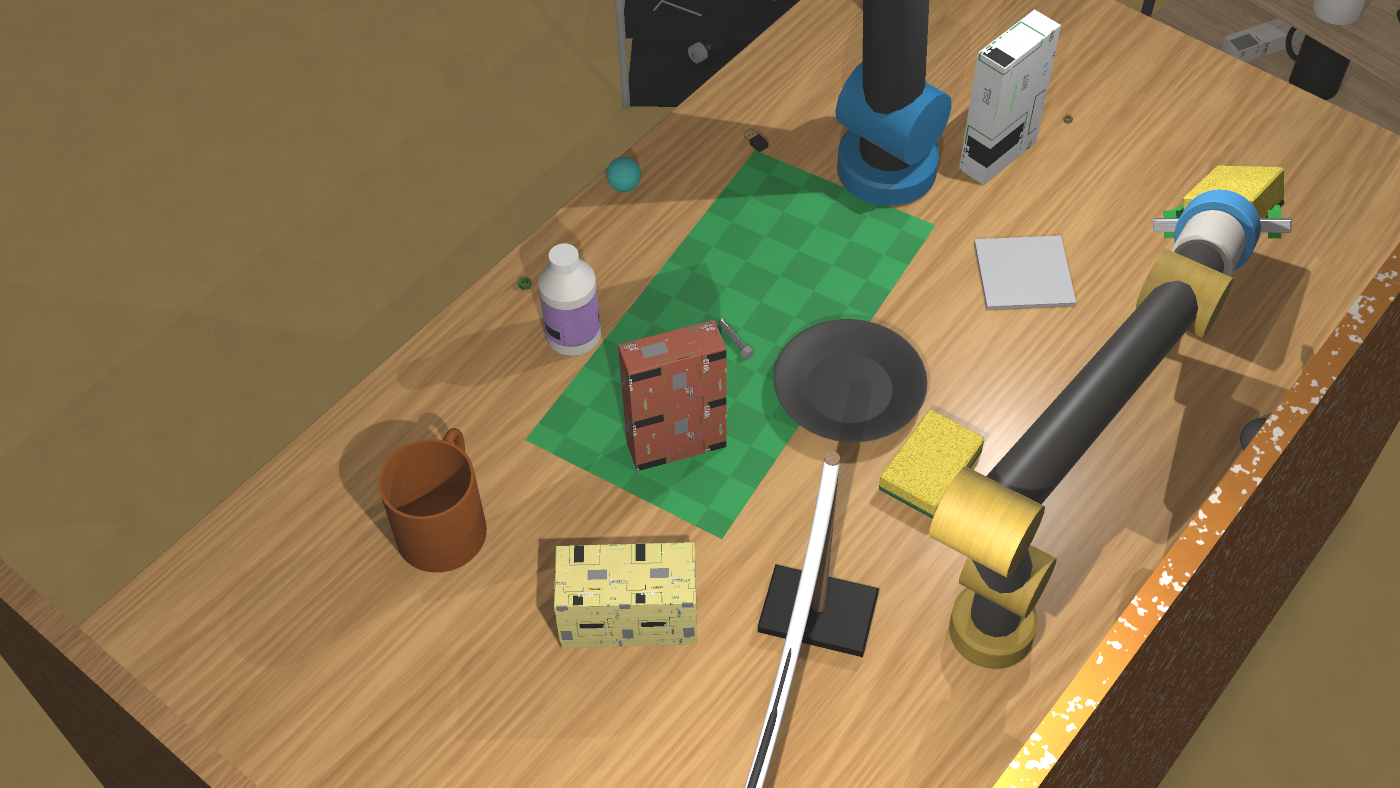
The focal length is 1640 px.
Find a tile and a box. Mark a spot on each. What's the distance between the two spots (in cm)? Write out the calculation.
Tile: at (1024, 272), depth ~ 179.4 cm
Box: at (1008, 96), depth ~ 178.2 cm
Gap in the image plane ~ 19.1 cm
Depth gap = 179.4 - 178.2 = 1.2 cm
Straight-line distance = sqrt(gap in the image plane**2 + depth gap**2) = sqrt(19.1**2 + 1.2**2) = 19.1 cm
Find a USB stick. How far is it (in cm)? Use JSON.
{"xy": [756, 141], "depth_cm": 191.2}
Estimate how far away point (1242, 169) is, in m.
1.71
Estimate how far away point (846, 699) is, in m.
1.50
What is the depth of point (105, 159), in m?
2.86
